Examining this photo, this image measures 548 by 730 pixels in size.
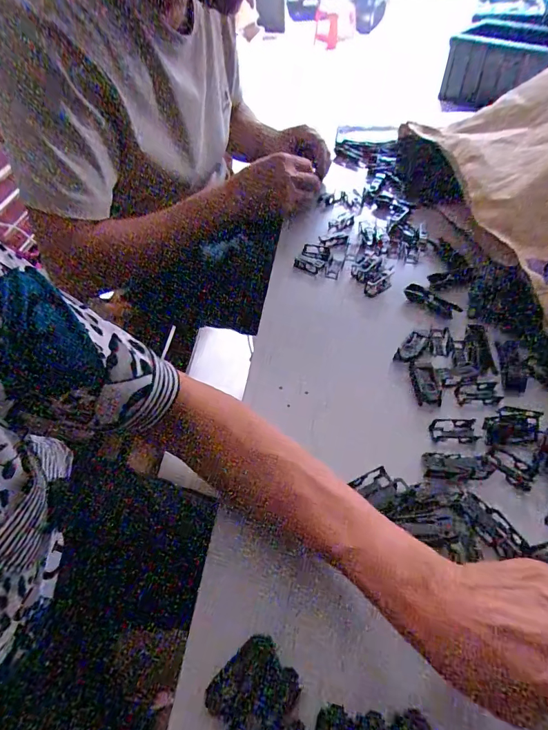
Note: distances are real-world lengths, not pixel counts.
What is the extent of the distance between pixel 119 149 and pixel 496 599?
59.7 cm

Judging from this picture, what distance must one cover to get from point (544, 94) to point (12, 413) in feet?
2.721

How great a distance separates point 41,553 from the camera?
0.264 metres

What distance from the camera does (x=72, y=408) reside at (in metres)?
0.254

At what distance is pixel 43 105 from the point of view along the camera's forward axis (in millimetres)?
444

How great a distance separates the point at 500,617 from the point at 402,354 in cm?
25.6

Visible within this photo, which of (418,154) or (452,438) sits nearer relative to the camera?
(452,438)

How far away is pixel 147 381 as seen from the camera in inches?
10.84

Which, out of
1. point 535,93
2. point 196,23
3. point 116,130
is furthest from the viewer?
point 535,93

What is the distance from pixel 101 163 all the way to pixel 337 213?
342mm

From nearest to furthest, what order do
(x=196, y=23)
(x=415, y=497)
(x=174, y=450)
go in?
(x=174, y=450), (x=415, y=497), (x=196, y=23)

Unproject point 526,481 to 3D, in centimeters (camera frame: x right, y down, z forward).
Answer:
(20.9, 9.7, 32.8)

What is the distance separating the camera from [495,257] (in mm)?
471

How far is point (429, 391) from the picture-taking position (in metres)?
0.389

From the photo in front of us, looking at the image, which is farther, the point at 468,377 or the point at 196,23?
the point at 196,23

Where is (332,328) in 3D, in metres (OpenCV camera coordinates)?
(0.077, -0.049, 0.522)

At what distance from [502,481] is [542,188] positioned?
36.1 centimetres

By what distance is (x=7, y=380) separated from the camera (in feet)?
0.744

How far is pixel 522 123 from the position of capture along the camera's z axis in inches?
23.88

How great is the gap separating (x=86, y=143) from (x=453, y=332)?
0.486m

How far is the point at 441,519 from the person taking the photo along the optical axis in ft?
1.005

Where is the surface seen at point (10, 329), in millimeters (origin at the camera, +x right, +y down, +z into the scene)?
(-144, -19, 216)

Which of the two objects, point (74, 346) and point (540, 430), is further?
point (540, 430)
